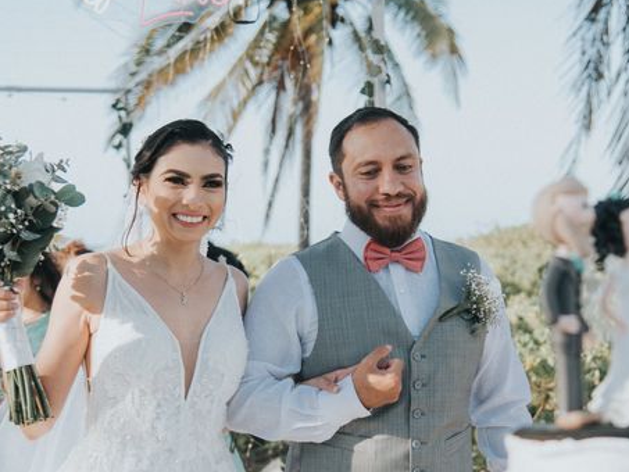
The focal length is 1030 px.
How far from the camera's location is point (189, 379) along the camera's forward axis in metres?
2.79

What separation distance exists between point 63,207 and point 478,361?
122 cm

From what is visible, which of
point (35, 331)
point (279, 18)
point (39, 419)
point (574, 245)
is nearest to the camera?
point (574, 245)

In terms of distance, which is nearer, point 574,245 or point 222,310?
point 574,245

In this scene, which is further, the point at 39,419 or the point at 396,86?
the point at 396,86

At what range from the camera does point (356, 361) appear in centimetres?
273

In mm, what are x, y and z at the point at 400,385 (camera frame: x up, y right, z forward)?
(-373, 215, 2572)

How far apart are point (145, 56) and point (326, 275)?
4065 mm

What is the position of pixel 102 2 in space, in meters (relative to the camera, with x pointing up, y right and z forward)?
(1.18, -1.07, 5.21)

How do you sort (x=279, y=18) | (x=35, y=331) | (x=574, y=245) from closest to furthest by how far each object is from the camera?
1. (x=574, y=245)
2. (x=35, y=331)
3. (x=279, y=18)

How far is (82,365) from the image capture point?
282cm

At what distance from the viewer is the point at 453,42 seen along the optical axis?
16.0 meters

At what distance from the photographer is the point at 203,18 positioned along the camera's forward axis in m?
8.91

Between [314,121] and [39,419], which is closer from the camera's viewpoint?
[39,419]

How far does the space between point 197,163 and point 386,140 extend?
51 centimetres

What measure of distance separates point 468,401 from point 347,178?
0.70 metres

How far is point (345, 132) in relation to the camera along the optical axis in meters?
2.88

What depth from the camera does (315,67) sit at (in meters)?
14.0

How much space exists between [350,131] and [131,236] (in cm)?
79

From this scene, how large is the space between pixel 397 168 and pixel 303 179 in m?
13.2

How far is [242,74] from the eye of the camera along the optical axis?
48.0 feet

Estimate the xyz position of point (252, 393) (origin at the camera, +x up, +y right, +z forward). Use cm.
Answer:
(-43, -17, 278)

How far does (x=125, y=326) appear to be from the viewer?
106 inches
